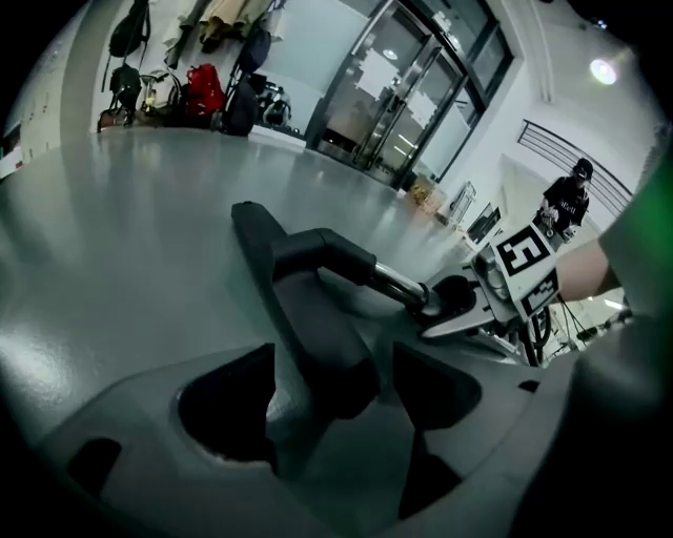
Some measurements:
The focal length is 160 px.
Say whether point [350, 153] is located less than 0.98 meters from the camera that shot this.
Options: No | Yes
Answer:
No
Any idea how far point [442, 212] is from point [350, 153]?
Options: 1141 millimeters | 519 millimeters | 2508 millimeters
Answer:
2508 millimeters
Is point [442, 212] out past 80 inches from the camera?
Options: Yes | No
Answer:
Yes
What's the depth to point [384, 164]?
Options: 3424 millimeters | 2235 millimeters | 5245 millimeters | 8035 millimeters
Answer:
2235 millimeters
